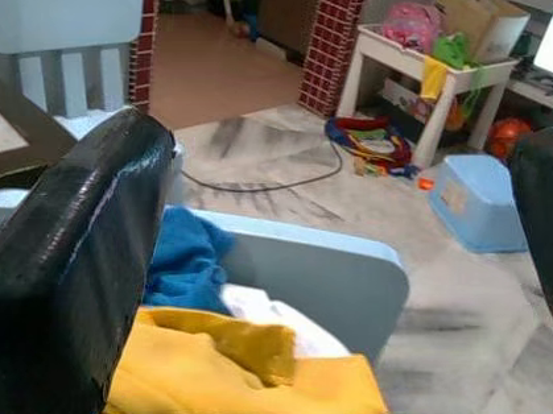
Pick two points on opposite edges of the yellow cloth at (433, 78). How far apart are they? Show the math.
Physical span ≈ 14.4 cm
Opposite edges: (431, 101), (436, 59)
Span in pixels = √((436 - 431)² + (101 - 59)²) = 42 px
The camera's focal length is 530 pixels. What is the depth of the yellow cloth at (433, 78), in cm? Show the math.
Distance = focal length × physical span / span in pixels = 530 × 14.4 / 42 = 181.7 cm
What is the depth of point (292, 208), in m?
1.554
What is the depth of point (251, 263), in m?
0.434
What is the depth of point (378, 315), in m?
0.467
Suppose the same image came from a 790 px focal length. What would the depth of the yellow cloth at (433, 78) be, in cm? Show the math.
Distance = focal length × physical span / span in pixels = 790 × 14.4 / 42 = 270.9 cm
